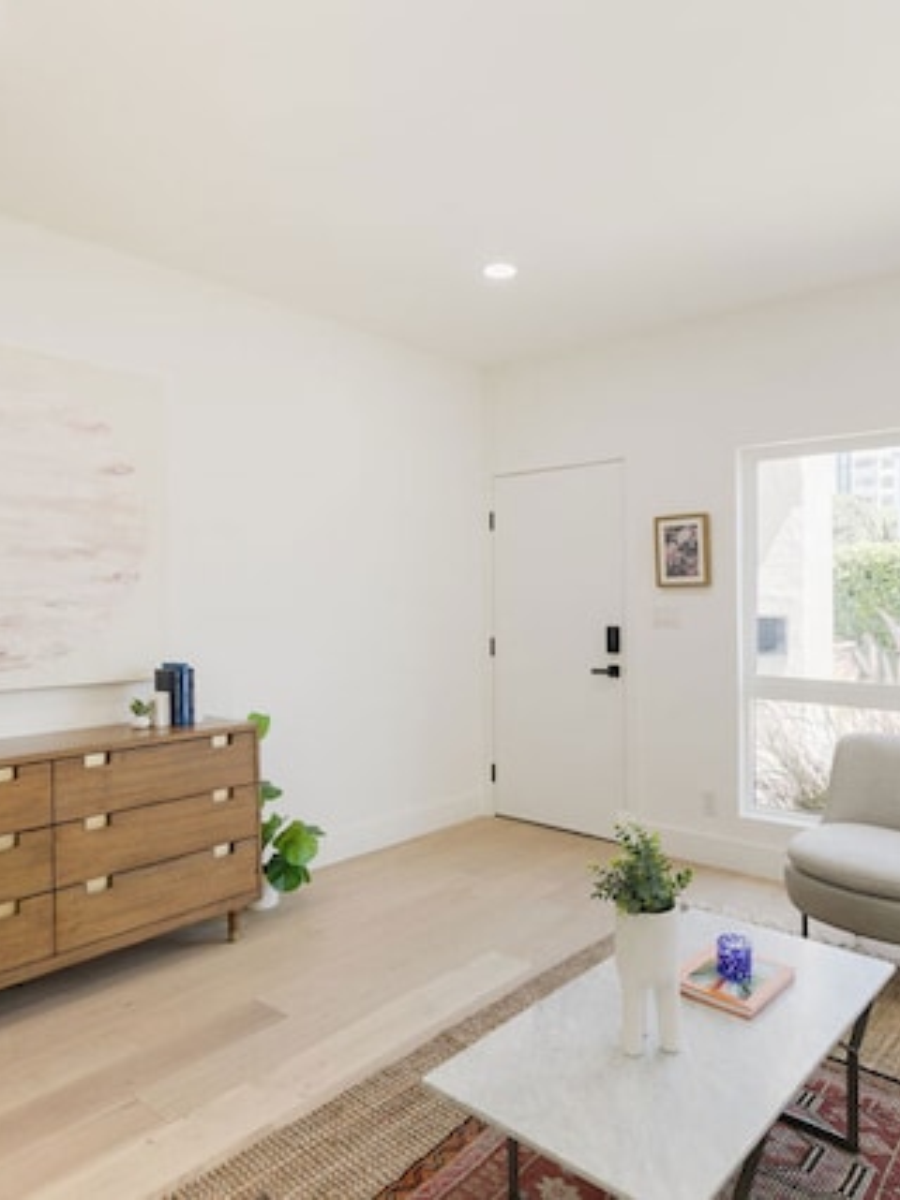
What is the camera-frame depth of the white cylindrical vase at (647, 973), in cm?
165.1
